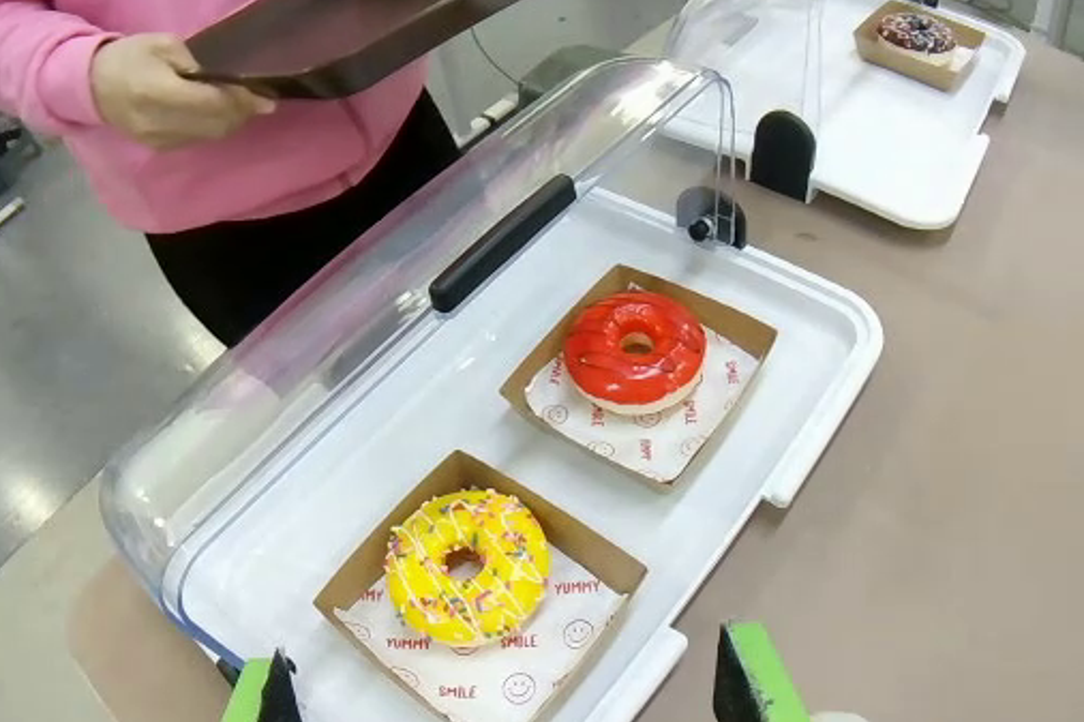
Suppose a sound pulse were emitted from the camera. Which would it hit sooner, the yellow donut @ (487,607) or the chocolate donut @ (915,33)?
the yellow donut
Suppose the picture is reflected across a vertical line. Would the chocolate donut @ (915,33) then sit to the left or right of the red donut @ (635,346)?
left
Which way would a fan aimed from the yellow donut @ (487,607) at the chocolate donut @ (915,33) push the air, right or left as seen by the camera?
right
